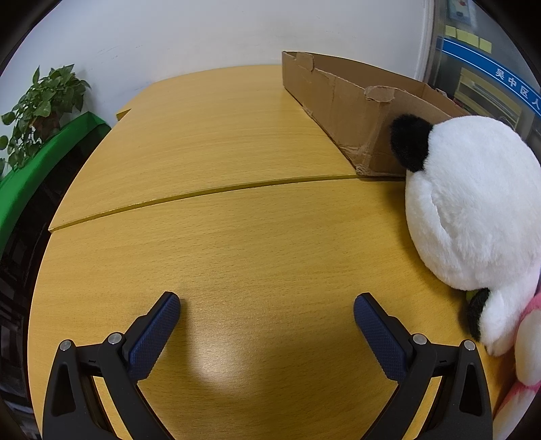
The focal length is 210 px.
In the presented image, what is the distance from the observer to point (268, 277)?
0.449ft

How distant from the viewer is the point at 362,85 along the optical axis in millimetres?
377

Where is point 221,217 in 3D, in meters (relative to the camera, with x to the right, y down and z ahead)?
(-0.038, -0.012, 0.167)

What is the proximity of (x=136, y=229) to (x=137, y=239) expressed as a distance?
1.2cm

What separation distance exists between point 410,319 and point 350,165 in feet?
0.55

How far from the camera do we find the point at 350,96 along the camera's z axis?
0.520 ft

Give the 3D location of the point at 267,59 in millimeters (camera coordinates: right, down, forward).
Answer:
(-4, -721, 650)

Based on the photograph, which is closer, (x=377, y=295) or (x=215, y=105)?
(x=377, y=295)

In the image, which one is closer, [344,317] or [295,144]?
[344,317]

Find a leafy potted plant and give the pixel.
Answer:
(44, 102)

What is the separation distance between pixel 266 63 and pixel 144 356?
3.180ft

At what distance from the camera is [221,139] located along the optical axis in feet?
0.79

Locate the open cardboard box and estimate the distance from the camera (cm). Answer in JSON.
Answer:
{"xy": [342, 102], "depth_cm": 17.6}

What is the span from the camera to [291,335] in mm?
114

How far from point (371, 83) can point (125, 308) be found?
60.9 cm

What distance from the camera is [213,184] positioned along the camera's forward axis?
190 millimetres

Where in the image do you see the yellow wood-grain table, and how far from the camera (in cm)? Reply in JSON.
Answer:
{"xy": [237, 142], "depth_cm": 23.4}

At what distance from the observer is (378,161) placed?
0.18 metres

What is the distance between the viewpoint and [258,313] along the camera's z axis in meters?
0.12

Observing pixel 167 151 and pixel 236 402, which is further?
pixel 167 151
